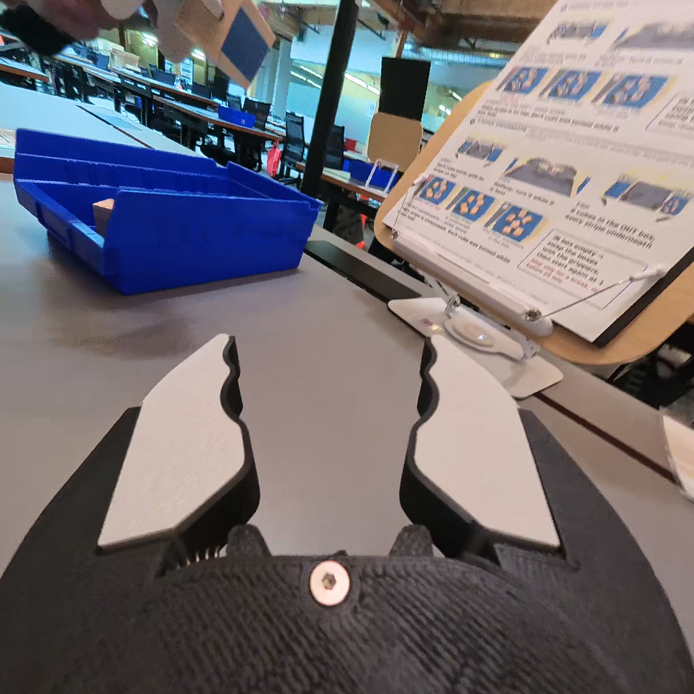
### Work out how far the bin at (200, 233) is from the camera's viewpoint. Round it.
Approx. 34cm

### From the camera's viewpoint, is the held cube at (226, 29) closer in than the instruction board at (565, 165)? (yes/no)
Yes

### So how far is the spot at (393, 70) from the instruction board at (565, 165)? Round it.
Approx. 179cm

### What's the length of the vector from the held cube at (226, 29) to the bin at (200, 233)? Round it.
Approx. 18cm

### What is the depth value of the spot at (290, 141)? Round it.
Approx. 486cm

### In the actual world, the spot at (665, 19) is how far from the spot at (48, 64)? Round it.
Approx. 636cm

